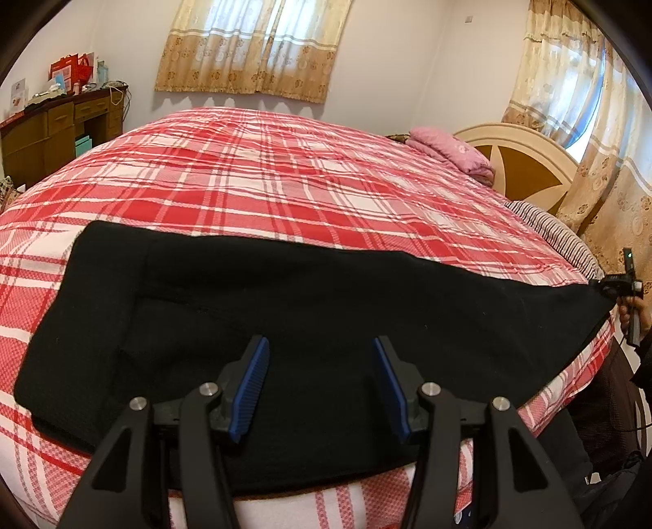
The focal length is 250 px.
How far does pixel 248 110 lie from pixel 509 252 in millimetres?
1295

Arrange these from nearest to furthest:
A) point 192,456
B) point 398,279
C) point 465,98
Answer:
point 192,456 → point 398,279 → point 465,98

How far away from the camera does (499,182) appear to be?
1.266 meters

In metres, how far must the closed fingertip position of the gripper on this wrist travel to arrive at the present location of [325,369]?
0.017

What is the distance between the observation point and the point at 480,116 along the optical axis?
1329 millimetres

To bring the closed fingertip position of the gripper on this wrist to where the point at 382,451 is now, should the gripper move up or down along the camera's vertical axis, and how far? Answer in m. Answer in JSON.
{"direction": "down", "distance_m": 0.045}

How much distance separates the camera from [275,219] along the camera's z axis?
236 mm

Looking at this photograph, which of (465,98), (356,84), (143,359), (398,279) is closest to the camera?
(143,359)

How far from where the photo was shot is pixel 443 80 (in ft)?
5.221

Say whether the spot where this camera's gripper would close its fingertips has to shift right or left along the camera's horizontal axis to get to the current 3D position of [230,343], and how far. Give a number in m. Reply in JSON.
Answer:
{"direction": "left", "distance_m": 0.041}

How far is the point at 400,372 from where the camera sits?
0.083 meters

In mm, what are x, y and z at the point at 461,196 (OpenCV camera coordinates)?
(444, -253, 651)

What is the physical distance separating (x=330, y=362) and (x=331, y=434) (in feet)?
0.124

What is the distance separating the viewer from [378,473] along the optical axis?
0.093 meters

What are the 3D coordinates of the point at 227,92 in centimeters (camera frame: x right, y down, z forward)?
(-76.5, -157.2, 158.6)

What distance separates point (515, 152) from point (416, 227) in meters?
1.582

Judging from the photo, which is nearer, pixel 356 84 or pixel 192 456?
pixel 192 456

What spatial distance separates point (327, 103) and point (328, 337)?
2.376 m

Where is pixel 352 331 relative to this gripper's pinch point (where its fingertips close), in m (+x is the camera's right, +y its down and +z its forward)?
(0.020, -0.004, 0.009)

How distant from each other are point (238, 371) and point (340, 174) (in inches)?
15.86

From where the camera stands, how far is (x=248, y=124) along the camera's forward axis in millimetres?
634

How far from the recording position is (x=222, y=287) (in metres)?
0.128

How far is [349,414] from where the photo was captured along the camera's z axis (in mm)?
101

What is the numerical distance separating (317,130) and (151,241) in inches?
35.89

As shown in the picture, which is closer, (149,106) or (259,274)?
(259,274)

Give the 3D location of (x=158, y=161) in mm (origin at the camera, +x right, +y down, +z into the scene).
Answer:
(-219, -161, 265)
